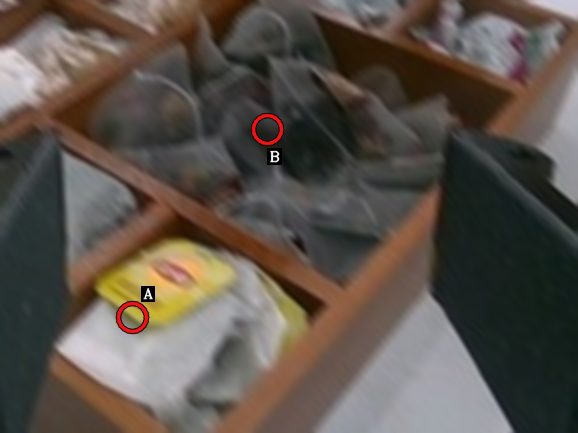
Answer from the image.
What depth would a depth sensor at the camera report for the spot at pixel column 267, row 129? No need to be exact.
289 mm
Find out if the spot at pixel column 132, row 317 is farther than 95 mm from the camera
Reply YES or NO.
YES
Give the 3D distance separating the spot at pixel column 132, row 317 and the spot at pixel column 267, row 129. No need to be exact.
114 mm
